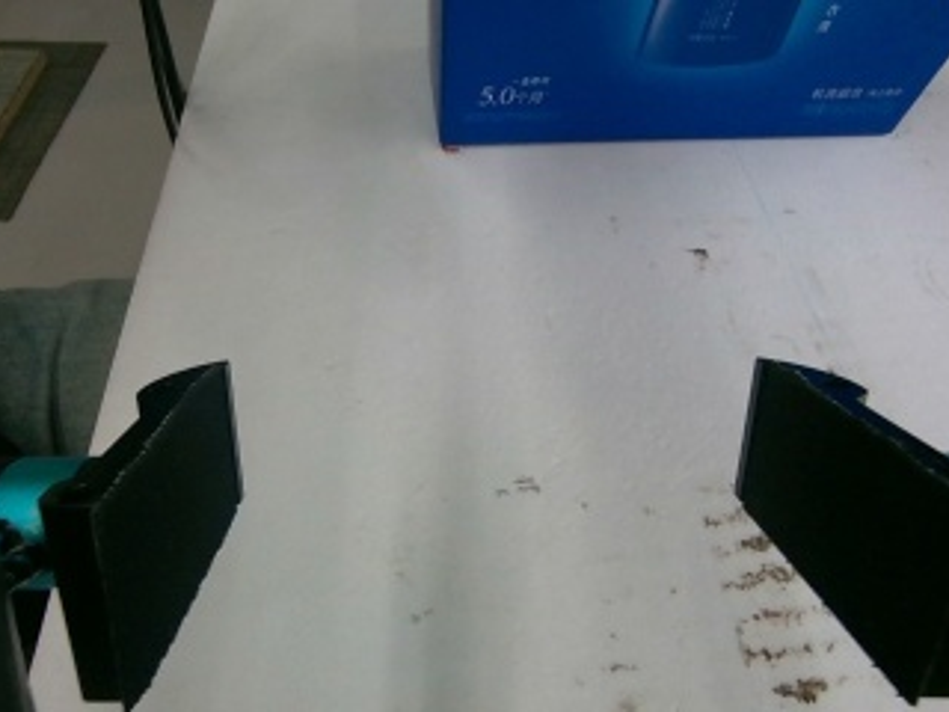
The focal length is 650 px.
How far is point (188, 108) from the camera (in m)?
0.360
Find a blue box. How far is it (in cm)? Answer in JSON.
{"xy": [576, 69], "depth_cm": 30.6}
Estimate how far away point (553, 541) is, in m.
0.224
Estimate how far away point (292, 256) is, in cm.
29.8
